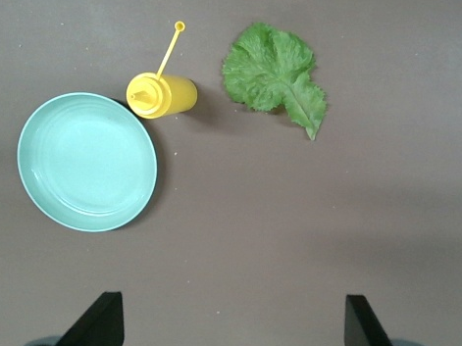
- Would moving the lettuce leaf located at x=275, y=75 rightward in the camera view bring it horizontally closer to the yellow squeeze bottle located at x=163, y=95?
- No
- Measured horizontally, which is nearer the left border of the photo: the lettuce leaf located at x=275, y=75 or the yellow squeeze bottle located at x=163, y=95?
- The yellow squeeze bottle
